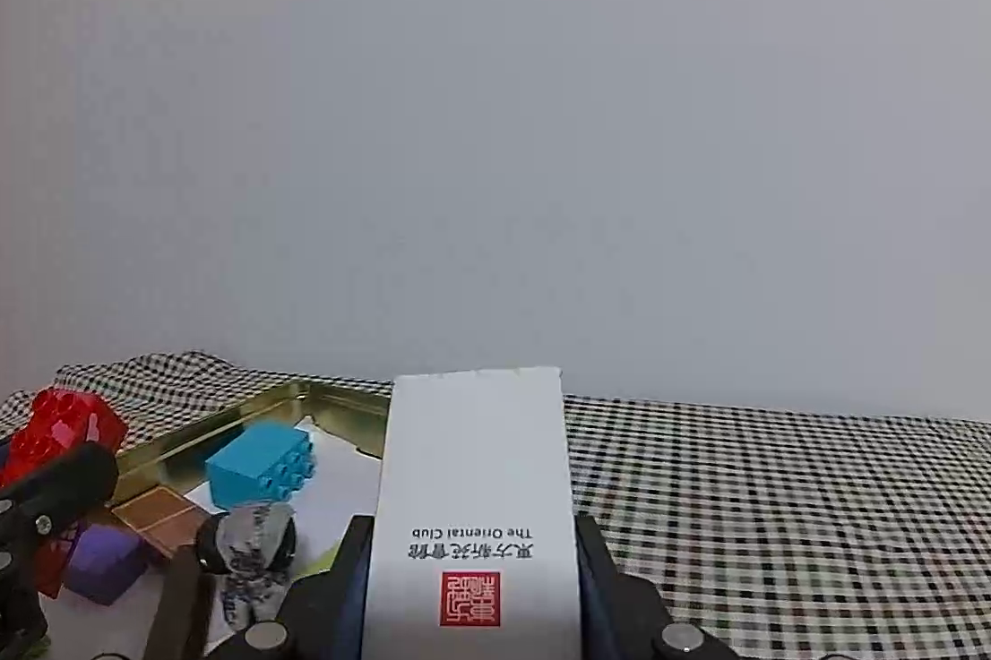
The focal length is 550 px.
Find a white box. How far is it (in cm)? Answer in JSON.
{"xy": [474, 606], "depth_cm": 10.0}
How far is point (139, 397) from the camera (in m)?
0.461
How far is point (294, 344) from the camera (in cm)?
49.6
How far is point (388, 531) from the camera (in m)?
0.112
